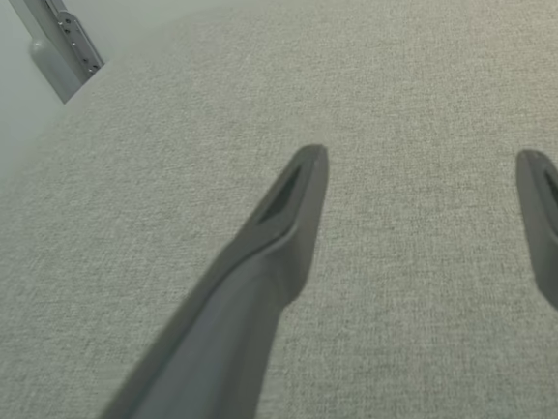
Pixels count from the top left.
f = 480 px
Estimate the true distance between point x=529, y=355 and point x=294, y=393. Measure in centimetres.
8.0 centimeters.

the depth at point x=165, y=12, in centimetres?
85.4 centimeters.

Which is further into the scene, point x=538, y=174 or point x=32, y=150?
Point x=32, y=150.

